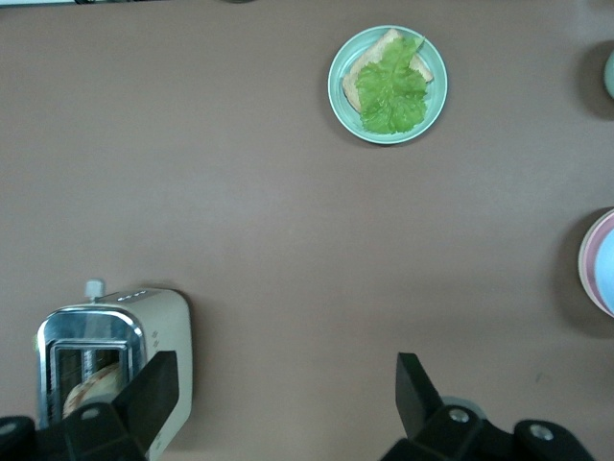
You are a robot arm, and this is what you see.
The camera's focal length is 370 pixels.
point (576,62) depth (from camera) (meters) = 0.622
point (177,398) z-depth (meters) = 0.149
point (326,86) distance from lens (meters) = 0.644
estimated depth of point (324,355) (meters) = 0.648
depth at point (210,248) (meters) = 0.658
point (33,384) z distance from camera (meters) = 0.677
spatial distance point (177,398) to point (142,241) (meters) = 0.574
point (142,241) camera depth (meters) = 0.664
